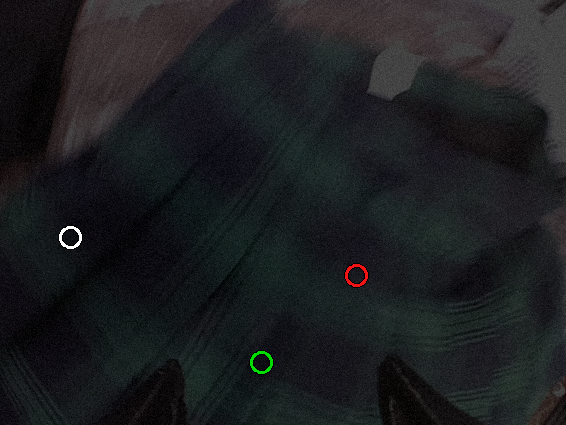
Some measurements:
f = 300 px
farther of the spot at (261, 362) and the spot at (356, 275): spot at (356, 275)
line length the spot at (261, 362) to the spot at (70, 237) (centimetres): 13.1
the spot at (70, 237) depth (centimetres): 14.3
